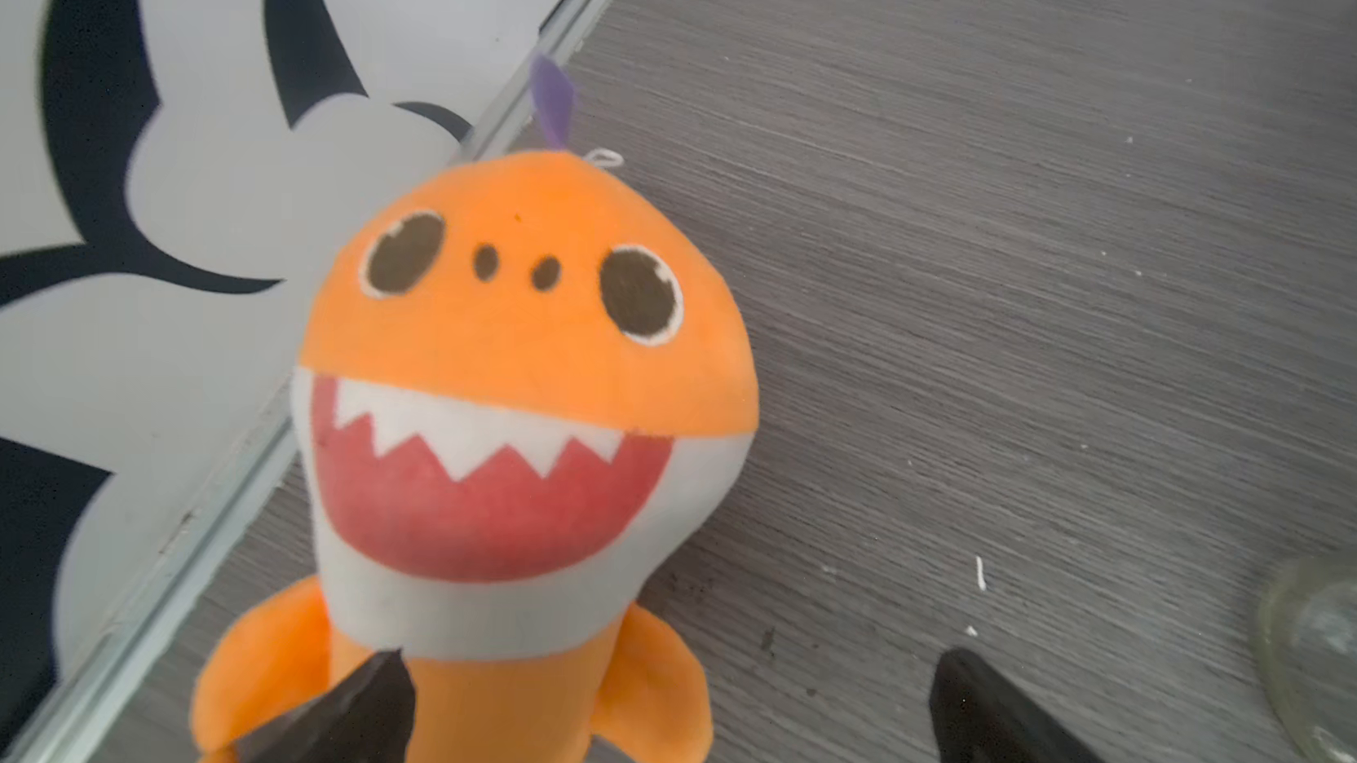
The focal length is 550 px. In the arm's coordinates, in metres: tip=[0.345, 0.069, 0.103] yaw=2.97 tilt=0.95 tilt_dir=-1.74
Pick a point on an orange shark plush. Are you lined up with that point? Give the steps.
Orange shark plush: at (523, 381)
Going straight down, the gripper lands at: (664, 683)
Gap right in the picture ≈ -0.027 m
Gap up in the picture ≈ 0.050 m
Picture right, in the arm's axes = (cos(yaw), sin(yaw)) = (cos(2.97), sin(2.97)) = (-0.985, 0.171)
Picture up, in the arm's axes = (-sin(yaw), cos(yaw)) = (-0.171, -0.985)
Move = gap right · picture right + gap up · picture up = -0.027 · (-0.985, 0.171) + 0.050 · (-0.171, -0.985) = (0.018, -0.054) m
Goal = tip + move = (0.345, 0.069) + (0.018, -0.054) = (0.363, 0.015) m
Distance to move = √(0.018² + (-0.054)²) = 0.057 m
Lined up (within 0.02 m)? 0.057 ≥ 0.02, so no
